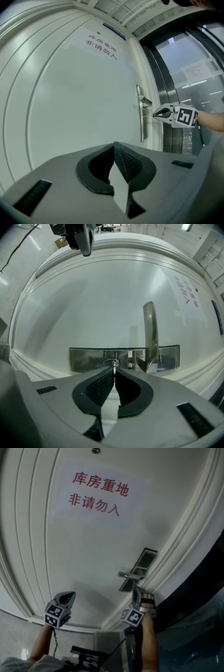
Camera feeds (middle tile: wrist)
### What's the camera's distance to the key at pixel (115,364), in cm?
Roughly 15.3 cm from the viewpoint.

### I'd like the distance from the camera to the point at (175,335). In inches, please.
Roughly 6.0 in from the viewpoint.

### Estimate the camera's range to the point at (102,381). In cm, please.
Estimated at 6.7 cm.

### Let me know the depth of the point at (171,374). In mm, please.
That's 133 mm.

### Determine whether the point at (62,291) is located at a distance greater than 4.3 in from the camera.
Yes

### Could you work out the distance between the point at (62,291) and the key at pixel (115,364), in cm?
Around 34.9 cm.

